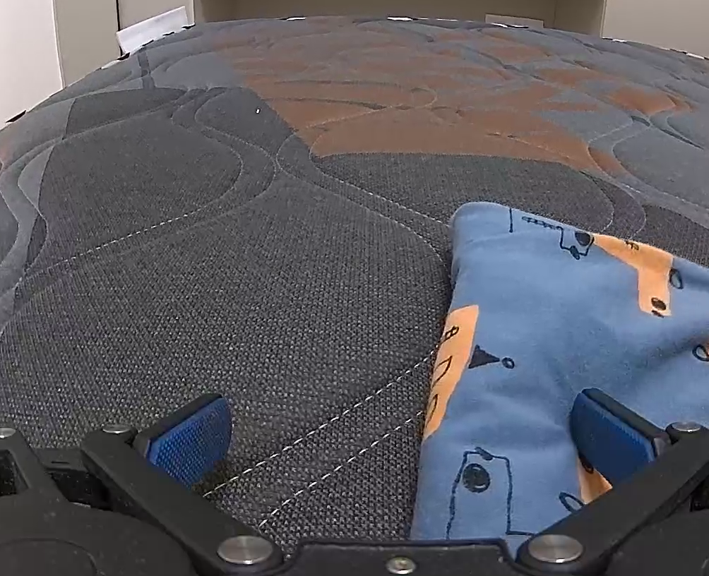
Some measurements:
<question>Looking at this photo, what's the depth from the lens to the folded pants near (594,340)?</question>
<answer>15.8 centimetres</answer>
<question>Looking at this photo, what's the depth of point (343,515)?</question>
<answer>14.8 centimetres</answer>
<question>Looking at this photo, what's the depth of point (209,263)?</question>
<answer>26.3 centimetres</answer>
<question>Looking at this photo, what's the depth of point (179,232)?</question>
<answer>29.0 centimetres</answer>
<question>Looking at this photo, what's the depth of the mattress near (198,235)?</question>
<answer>28.6 centimetres</answer>
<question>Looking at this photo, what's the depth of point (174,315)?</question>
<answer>22.9 centimetres</answer>
